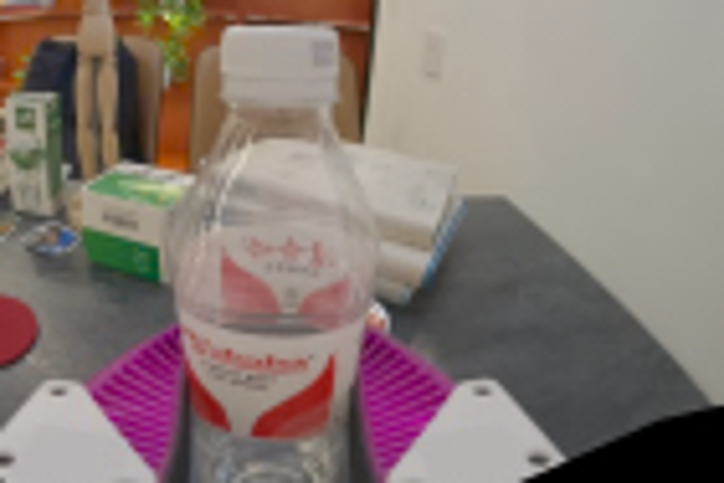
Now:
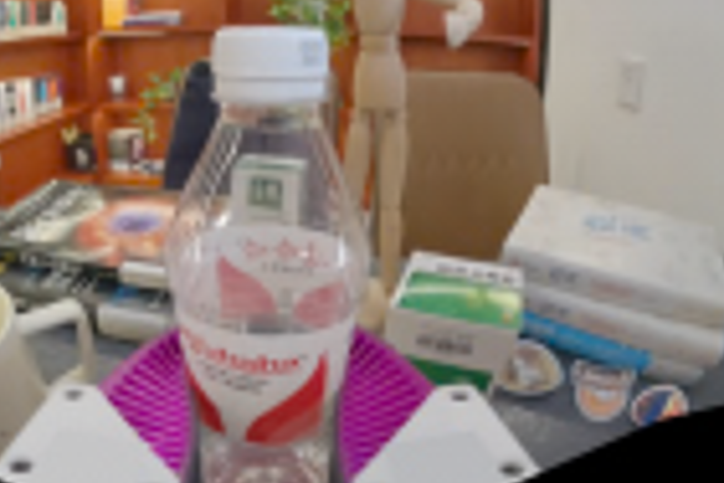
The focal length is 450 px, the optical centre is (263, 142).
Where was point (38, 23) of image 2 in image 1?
out of view
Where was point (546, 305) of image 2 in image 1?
hidden
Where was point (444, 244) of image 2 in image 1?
hidden
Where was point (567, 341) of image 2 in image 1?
hidden
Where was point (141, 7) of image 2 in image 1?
out of view
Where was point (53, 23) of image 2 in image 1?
out of view
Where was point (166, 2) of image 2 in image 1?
out of view
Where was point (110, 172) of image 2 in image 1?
out of view
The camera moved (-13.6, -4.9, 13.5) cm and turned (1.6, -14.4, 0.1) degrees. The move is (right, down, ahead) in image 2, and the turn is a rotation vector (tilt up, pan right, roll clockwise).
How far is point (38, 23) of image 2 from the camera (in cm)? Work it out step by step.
Match in image 1: out of view, so can't triangulate
Depth ≈ 203.8 cm
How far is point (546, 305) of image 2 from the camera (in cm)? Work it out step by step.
Match in image 1: hidden, so can't triangulate
Depth ≈ 28.2 cm
